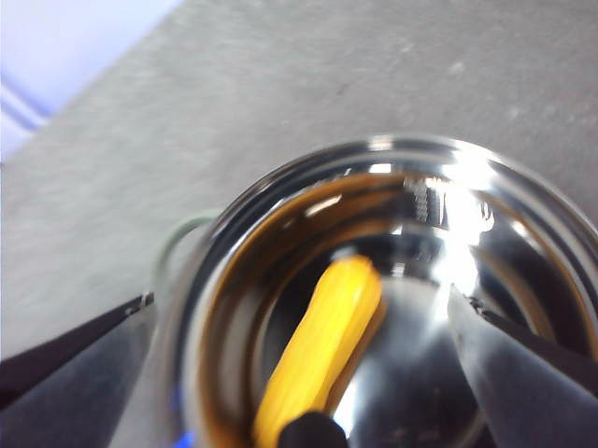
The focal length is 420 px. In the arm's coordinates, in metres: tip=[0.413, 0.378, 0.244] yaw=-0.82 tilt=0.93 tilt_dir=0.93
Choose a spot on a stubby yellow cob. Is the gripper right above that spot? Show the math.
Stubby yellow cob: at (346, 299)
Spot straight below the gripper: (366, 398)
Offset right in the picture ≈ -0.004 m
Offset up in the picture ≈ 0.050 m
Picture right, in the arm's axes = (cos(yaw), sin(yaw)) = (cos(-0.82), sin(-0.82)) = (0.682, -0.731)
Picture up, in the arm's axes = (-sin(yaw), cos(yaw)) = (0.731, 0.682)
Move = offset right · picture right + offset up · picture up = -0.004 · (0.682, -0.731) + 0.050 · (0.731, 0.682) = (0.034, 0.037) m
Goal = tip + move = (0.413, 0.378) + (0.034, 0.037) = (0.447, 0.415) m
Distance to move = √(0.034² + 0.037²) = 0.050 m
Lined up (within 0.02 m)? 0.050 ≥ 0.02, so no
